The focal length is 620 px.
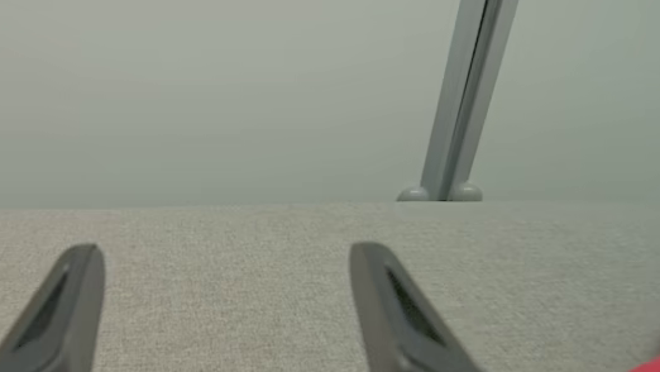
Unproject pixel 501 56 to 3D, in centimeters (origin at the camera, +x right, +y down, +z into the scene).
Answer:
(19.3, -14.7, 75.2)

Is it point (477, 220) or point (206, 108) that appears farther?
point (206, 108)

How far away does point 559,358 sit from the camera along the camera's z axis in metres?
0.306

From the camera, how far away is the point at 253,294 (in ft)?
1.078

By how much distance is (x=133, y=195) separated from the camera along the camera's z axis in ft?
2.312

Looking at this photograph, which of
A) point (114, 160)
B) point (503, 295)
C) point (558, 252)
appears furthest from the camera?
point (114, 160)

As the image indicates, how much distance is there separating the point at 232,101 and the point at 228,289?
39.1cm

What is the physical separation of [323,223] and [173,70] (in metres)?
0.323

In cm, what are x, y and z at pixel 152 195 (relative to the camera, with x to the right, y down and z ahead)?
(-20.8, 1.2, 71.1)

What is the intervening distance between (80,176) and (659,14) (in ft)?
2.260

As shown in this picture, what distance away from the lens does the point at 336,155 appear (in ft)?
2.460

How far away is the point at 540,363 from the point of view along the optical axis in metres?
0.301

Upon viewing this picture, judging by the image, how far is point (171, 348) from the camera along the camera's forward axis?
27.8 cm

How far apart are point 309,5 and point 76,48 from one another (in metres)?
0.246

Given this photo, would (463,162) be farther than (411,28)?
Yes

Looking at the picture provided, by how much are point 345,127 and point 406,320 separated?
0.654m

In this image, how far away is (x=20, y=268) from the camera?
1.076ft

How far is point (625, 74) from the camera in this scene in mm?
798

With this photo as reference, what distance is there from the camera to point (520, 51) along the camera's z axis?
0.754 meters

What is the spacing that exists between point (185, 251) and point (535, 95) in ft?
1.807

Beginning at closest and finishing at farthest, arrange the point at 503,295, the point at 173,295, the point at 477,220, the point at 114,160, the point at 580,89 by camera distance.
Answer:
the point at 173,295, the point at 503,295, the point at 477,220, the point at 114,160, the point at 580,89

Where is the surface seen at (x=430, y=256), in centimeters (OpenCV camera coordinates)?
(6.0, 4.4, 39.0)

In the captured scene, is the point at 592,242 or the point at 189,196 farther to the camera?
the point at 189,196
